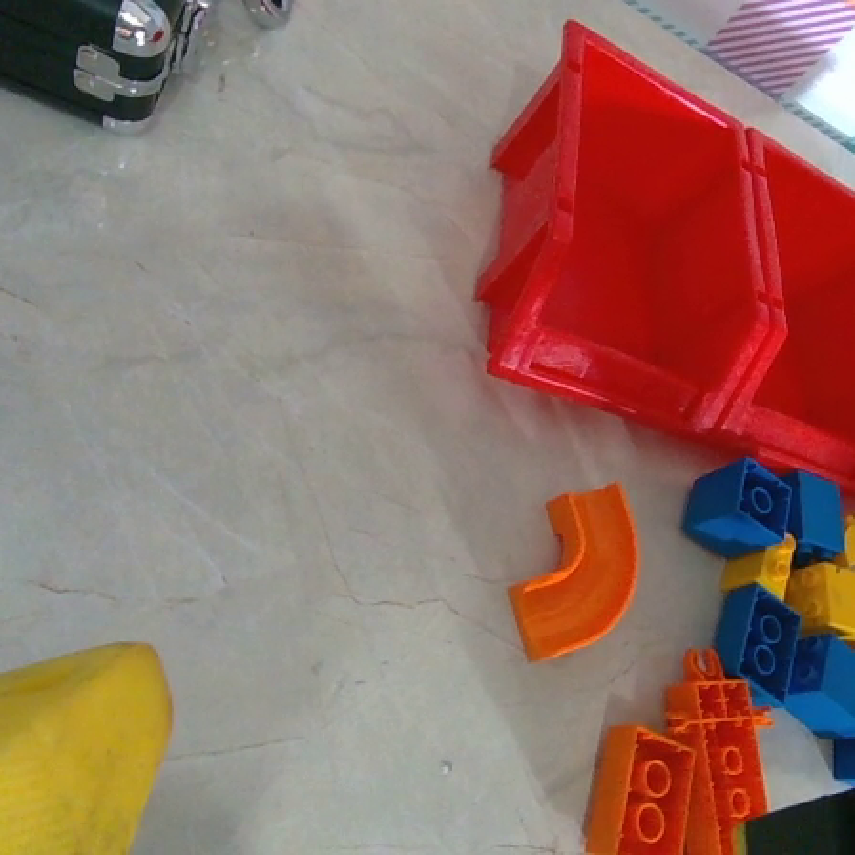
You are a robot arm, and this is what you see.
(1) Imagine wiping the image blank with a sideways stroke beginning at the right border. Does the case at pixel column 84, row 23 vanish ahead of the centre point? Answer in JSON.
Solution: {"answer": "no"}
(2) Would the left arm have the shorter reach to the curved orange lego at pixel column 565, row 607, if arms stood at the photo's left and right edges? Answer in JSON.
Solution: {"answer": "no"}
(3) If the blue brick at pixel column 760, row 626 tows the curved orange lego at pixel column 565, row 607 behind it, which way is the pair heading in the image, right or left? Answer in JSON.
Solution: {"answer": "right"}
